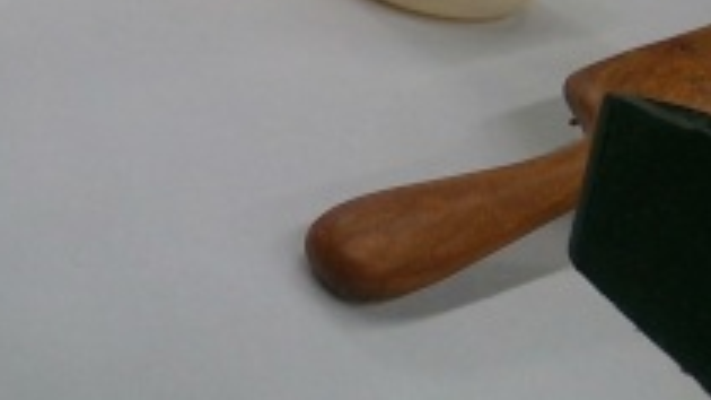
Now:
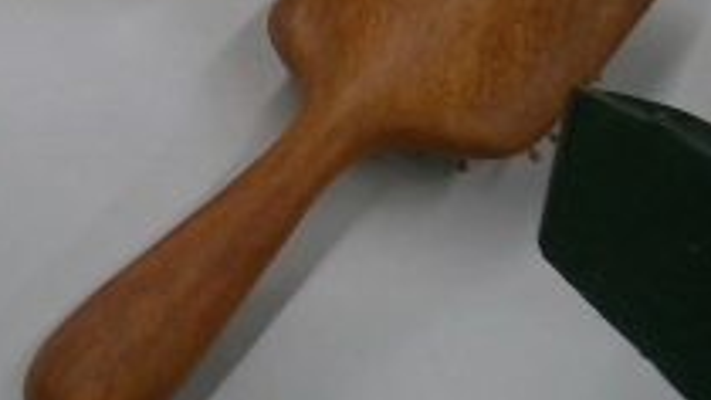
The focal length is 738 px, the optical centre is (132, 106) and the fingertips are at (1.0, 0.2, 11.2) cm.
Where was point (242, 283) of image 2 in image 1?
[516, 226]
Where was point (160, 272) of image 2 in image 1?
[448, 189]
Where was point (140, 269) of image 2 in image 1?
[429, 184]
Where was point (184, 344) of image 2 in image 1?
[459, 238]
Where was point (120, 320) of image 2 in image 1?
[410, 204]
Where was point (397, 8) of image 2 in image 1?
[699, 90]
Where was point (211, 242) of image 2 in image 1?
[496, 187]
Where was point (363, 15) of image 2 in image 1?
[665, 87]
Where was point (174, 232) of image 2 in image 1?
[461, 174]
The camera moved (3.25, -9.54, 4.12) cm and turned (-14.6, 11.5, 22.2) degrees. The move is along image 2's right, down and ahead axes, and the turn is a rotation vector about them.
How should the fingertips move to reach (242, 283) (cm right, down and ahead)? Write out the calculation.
In image 1: (516, 226)
Lens distortion: small
Corrected for the turn = (516, 226) rotated by (14.6, -11.5, -22.2) degrees = (330, -78)
Shift in y = -78 − 283 = -361 px
Pixels from centre = -78 − 106 = -184 px
Depth = (focal length × move down − pixels from centre × move ahead) ÷ shift = (738 × (-9.54) − (-184) × 4.12) ÷ (-361) = (-7040.52 − (-758.08)) ÷ (-361) = -6282.44 ÷ (-361) = 17.4 cm
Right of the camera = (x − centre x) × depth ÷ focal length = (242 − 132) × 17.4 ÷ 738 = 2.6 cm
Down from the camera = (y − centre y) × depth ÷ focal length = (283 − 106) × 17.4 ÷ 738 = 4.2 cm
From the fingertips = (right, down, depth) − fingertips = (2.6, 4.2, 17.4) − (1.0, 0.2, 11.2) = (1.6, 4.0, 6.2) cm
Between the fingers? no
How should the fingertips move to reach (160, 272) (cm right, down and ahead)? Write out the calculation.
In image 1: (448, 189)
Lens distortion: small
Corrected for the turn = (448, 189) rotated by (14.6, -11.5, -22.2) degrees = (264, -89)
Shift in y = -89 − 272 = -361 px
Pixels from centre = -89 − 106 = -195 px
Depth = (focal length × move down − pixels from centre × move ahead) ÷ shift = (738 × (-9.54) − (-195) × 4.12) ÷ (-361) = (-7040.52 − (-803.4)) ÷ (-361) = -6237.12 ÷ (-361) = 17.3 cm
Right of the camera = (x − centre x) × depth ÷ focal length = (160 − 132) × 17.3 ÷ 738 = 0.7 cm
Down from the camera = (y − centre y) × depth ÷ focal length = (272 − 106) × 17.3 ÷ 738 = 3.9 cm
From the fingertips = (right, down, depth) − fingertips = (0.7, 3.9, 17.3) − (1.0, 0.2, 11.2) = (-0.3, 3.7, 6.1) cm
Between the fingers? no
